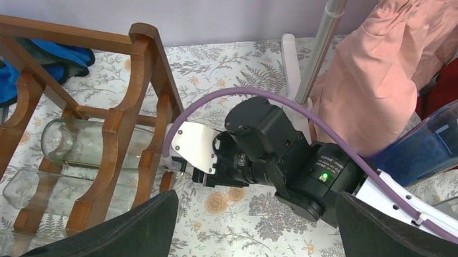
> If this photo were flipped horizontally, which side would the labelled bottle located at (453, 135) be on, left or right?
left
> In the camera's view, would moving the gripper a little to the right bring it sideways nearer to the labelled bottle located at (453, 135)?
yes
